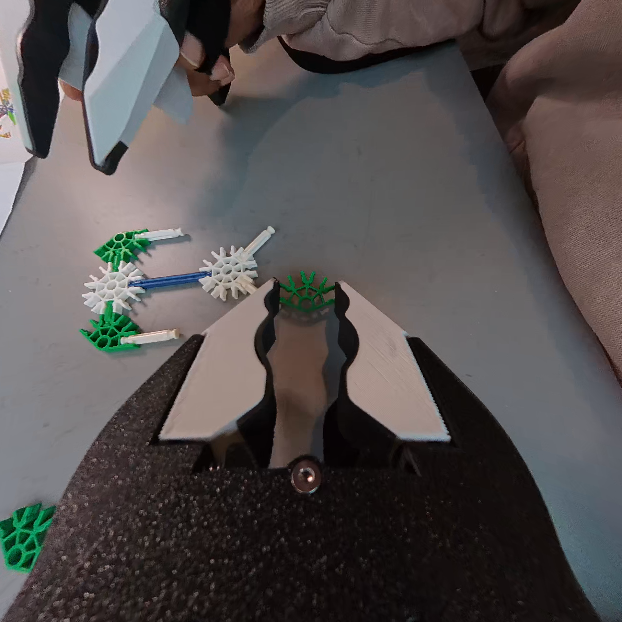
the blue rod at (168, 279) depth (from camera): 17 cm
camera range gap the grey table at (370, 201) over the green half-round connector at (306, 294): 4 cm
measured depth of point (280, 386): 15 cm
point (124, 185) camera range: 21 cm
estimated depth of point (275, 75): 25 cm
